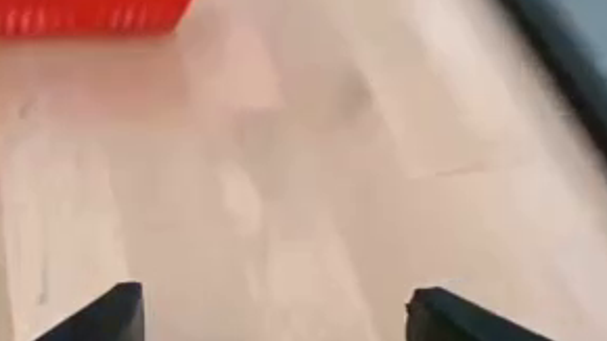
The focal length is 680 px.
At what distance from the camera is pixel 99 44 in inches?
12.72

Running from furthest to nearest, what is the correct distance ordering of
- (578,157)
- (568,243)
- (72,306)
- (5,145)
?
(578,157), (568,243), (5,145), (72,306)

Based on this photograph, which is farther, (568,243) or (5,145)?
(568,243)

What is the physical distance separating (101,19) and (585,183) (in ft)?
0.830

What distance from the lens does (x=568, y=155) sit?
0.371 metres

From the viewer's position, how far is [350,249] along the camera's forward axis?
0.970ft

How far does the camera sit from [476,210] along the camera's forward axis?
0.331m

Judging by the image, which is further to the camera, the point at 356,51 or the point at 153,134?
the point at 356,51

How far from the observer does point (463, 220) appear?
1.063ft

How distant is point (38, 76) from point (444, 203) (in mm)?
197

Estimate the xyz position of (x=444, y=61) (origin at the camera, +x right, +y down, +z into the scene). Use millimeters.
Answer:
(75, -59, 388)

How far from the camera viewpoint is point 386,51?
38.0 centimetres

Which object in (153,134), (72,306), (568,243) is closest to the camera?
(72,306)

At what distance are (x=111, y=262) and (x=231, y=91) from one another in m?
0.111

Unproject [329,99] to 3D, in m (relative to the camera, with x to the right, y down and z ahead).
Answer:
(0.011, -0.035, 0.346)

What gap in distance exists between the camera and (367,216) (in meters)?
0.309

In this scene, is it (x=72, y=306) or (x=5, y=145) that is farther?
(x=5, y=145)

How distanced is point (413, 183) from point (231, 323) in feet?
0.387

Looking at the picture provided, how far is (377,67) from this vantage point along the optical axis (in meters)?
0.370

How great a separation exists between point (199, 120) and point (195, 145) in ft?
0.049

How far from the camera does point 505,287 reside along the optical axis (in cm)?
30.9

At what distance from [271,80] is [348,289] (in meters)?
0.116

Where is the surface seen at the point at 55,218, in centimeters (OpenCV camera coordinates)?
(-10.0, 1.9, 26.1)
